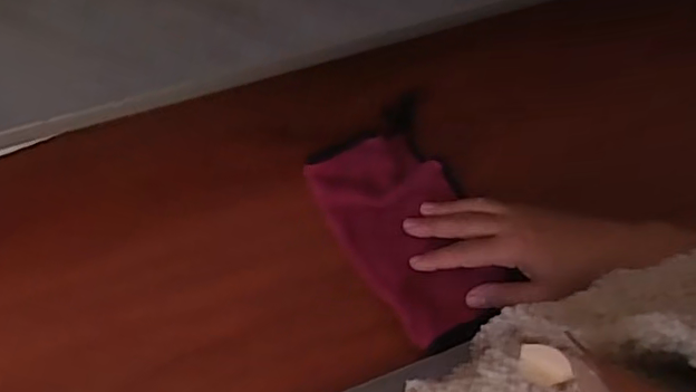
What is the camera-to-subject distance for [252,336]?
1.596ft

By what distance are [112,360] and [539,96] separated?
48.4 cm

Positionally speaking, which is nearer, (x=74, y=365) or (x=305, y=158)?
(x=74, y=365)

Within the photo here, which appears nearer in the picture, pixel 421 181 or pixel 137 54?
pixel 137 54

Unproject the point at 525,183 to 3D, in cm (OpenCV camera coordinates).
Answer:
(21.4, -1.5, 76.3)

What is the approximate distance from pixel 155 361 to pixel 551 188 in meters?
0.513

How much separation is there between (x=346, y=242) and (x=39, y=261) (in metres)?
0.243

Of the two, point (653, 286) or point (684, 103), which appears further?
point (684, 103)

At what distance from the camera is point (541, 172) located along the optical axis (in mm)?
757

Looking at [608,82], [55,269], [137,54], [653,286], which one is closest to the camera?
[653,286]

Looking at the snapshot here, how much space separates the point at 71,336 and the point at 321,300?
0.189m

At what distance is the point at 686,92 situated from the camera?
28.42 inches

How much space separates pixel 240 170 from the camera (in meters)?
0.525

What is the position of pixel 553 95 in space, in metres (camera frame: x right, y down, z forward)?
(0.220, -0.107, 0.676)

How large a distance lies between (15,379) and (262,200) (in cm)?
22.4

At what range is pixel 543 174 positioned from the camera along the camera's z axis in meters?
0.761

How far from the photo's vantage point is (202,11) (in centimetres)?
46.2

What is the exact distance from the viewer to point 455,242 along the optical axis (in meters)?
0.489

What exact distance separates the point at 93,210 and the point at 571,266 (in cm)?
36.9

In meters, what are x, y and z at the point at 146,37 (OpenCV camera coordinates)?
(-0.143, -0.112, 0.443)

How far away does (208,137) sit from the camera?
1.722ft

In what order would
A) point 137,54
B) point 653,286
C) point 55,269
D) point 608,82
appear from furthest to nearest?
point 608,82
point 55,269
point 137,54
point 653,286

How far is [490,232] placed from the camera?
476 mm
